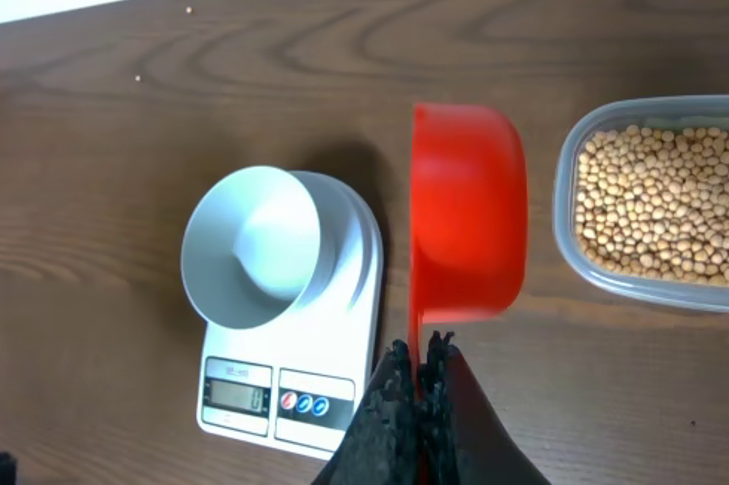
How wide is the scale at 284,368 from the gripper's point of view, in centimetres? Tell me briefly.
About 13.5 centimeters across.
